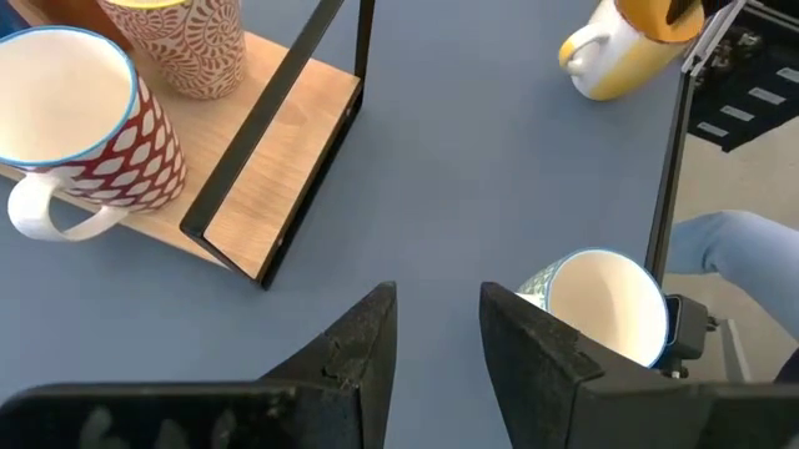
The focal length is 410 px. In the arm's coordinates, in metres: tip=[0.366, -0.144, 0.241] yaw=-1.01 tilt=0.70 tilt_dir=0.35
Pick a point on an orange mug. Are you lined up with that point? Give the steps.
Orange mug: pixel (614, 56)
Going straight down, the gripper lands at: (365, 347)
Error right in the picture ≈ 0.219 m
Error up in the picture ≈ 0.258 m
Picture right, in the arm's axes = (cos(yaw), sin(yaw)) = (cos(-1.01), sin(-1.01)) = (0.532, -0.847)
Picture up, in the arm's axes = (-sin(yaw), cos(yaw)) = (0.847, 0.532)
Move = error right * picture right + error up * picture up = 0.219 * (0.532, -0.847) + 0.258 * (0.847, 0.532) = (0.335, -0.048) m
Goal = tip + move = (0.366, -0.144) + (0.335, -0.048) = (0.701, -0.192) m
Length of the move = sqrt(0.335^2 + (-0.048)^2) = 0.338 m
Lined up (within 0.02 m)? 0.338 >= 0.02, so no
